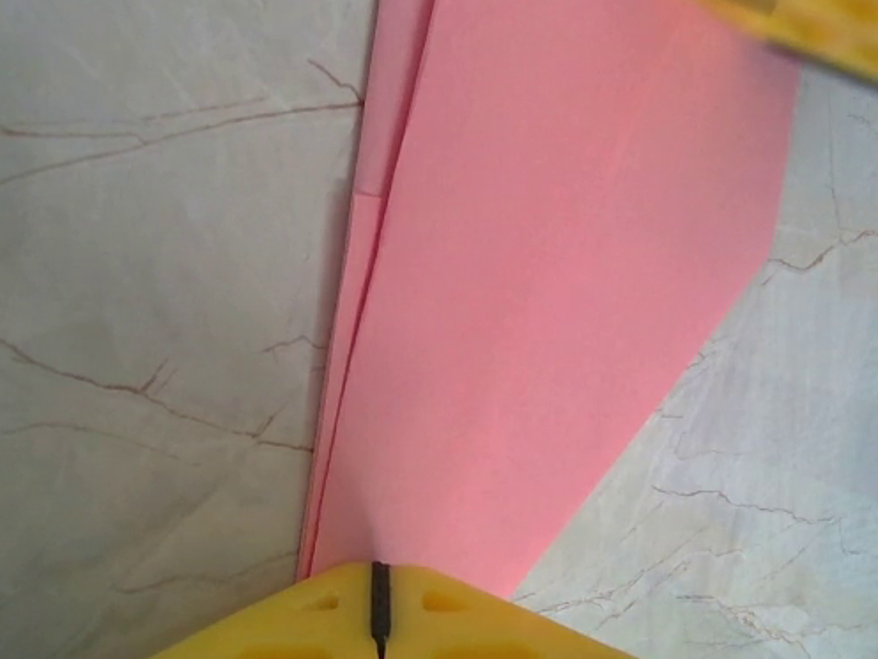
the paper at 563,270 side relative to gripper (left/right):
right
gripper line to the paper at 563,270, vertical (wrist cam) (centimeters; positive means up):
+4
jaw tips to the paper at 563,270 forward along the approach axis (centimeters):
3
